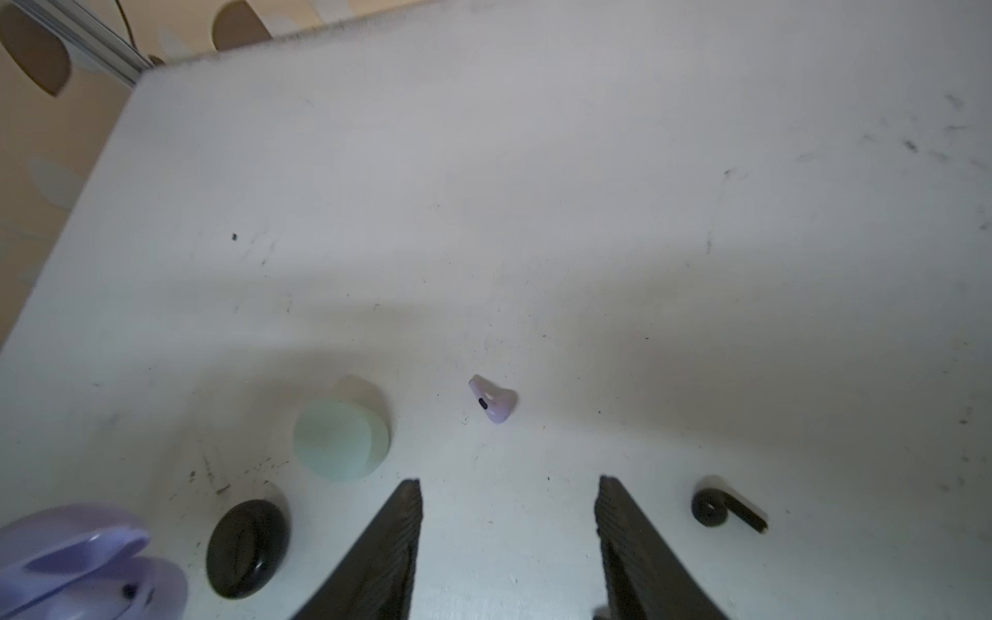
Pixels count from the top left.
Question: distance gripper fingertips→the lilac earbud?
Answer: 11.6cm

